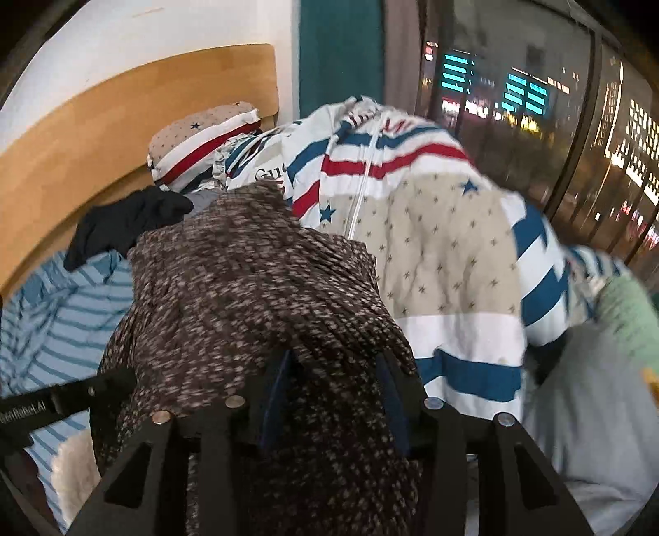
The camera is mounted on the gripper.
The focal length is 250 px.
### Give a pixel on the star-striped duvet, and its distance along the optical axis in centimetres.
[445, 248], 25.6 cm

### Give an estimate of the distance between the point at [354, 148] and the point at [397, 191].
about 15.2 cm

